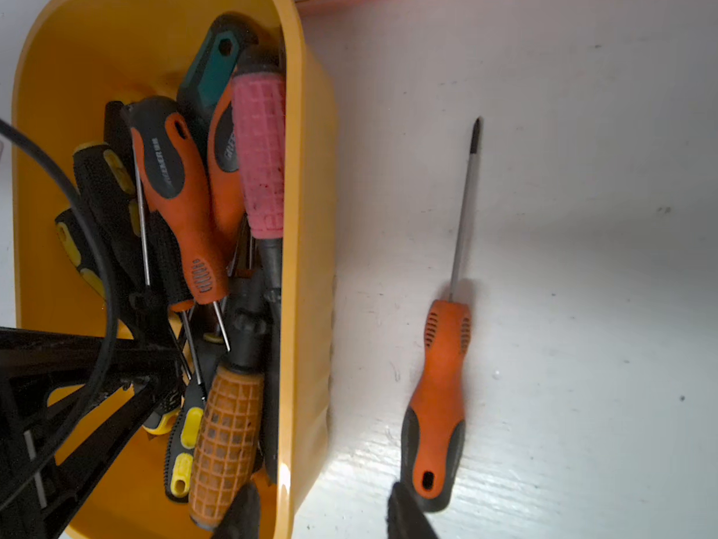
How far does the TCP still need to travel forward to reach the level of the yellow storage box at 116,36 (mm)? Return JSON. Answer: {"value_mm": 168}
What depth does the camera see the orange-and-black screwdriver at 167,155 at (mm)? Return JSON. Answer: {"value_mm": 171}
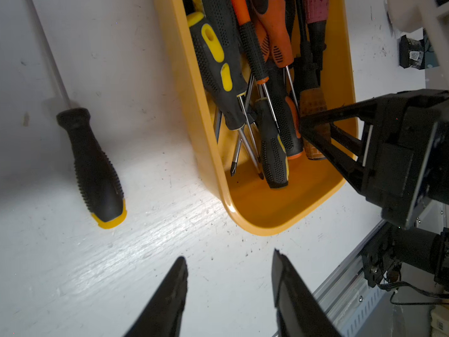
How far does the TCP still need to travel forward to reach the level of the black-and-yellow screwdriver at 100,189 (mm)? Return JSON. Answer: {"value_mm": 44}
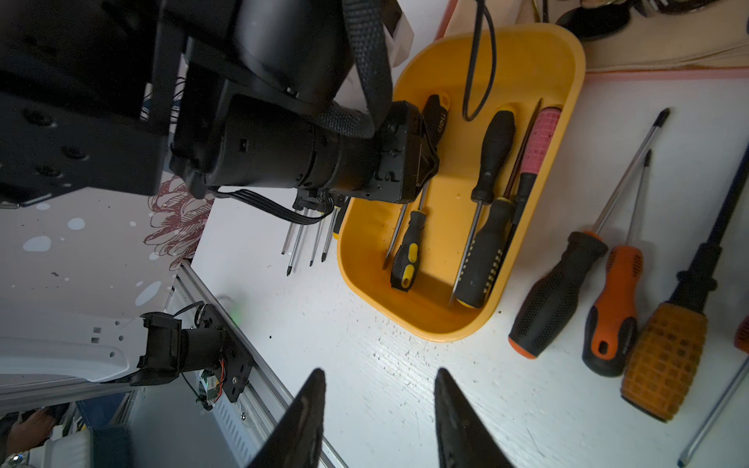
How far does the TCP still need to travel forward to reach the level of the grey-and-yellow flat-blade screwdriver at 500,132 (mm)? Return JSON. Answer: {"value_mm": 190}
